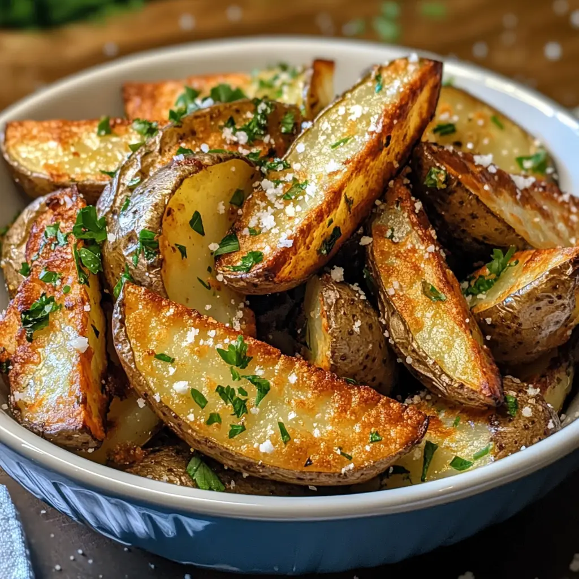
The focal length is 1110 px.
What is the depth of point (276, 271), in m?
0.303
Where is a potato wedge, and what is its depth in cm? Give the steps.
Position in the image: (256, 422)
Edges: (113, 332), (395, 459)
Apparent size = √((395 − 113)² + (459 − 332)²) = 309 px
Actual size ≈ 8.2 cm
Depth = focal length × actual size ÷ apparent size = 1110 × 8.2 ÷ 309 = 29.5 cm
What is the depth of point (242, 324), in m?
0.317
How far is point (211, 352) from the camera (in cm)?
29.8
